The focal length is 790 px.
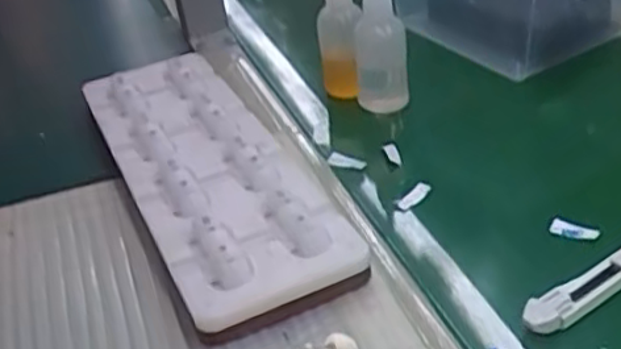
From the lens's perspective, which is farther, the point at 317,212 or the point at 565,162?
the point at 565,162

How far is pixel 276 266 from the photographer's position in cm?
42.9

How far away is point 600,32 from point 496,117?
4.64 inches

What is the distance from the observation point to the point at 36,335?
473 mm

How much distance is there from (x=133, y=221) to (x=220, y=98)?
4.75 inches

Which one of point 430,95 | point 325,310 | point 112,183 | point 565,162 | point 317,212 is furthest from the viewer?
point 565,162

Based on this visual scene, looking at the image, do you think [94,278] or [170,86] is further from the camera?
[170,86]

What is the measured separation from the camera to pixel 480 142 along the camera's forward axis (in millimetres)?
661

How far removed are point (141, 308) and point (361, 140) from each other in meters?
0.26

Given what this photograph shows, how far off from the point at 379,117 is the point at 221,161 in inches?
5.96

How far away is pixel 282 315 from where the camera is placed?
1.366ft

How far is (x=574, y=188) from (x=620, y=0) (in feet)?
0.56

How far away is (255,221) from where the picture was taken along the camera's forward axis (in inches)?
18.34

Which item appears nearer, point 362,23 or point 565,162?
point 362,23

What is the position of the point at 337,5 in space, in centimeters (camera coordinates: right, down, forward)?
(2.1, -12.9, 60.3)

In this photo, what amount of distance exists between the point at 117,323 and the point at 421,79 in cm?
28.5

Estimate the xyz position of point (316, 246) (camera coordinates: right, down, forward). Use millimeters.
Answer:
(3, 39, 433)

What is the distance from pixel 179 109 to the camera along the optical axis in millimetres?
604

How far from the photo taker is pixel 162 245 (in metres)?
0.46

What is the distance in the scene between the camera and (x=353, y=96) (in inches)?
25.19

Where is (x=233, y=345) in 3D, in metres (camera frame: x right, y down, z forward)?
(-0.039, 0.087, 0.409)

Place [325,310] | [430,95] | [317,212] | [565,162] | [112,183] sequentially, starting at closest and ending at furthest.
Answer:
[325,310]
[317,212]
[112,183]
[430,95]
[565,162]

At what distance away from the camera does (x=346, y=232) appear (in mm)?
439
